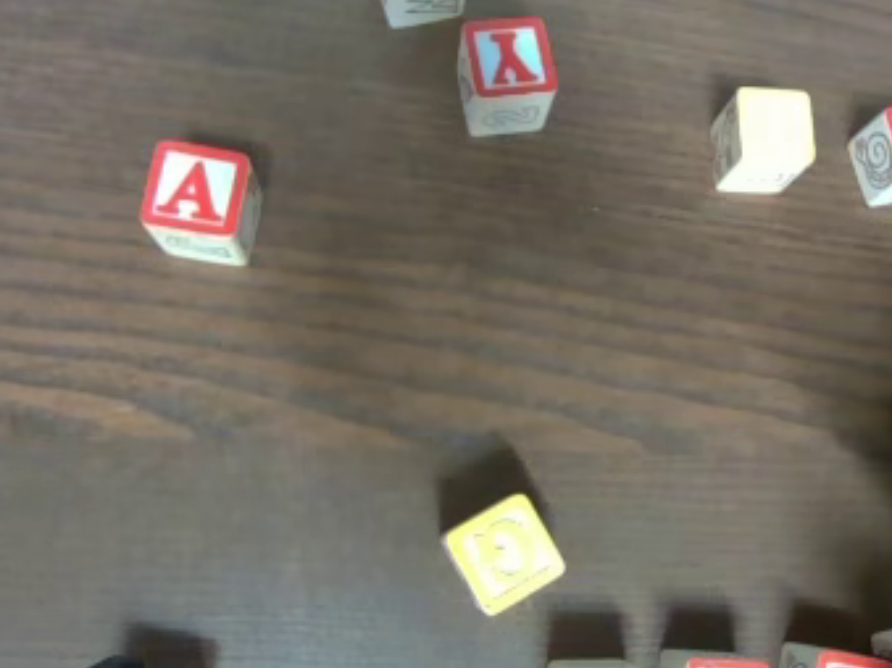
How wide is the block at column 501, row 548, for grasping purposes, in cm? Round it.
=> 3 cm.
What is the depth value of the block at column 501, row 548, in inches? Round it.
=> 11 in.
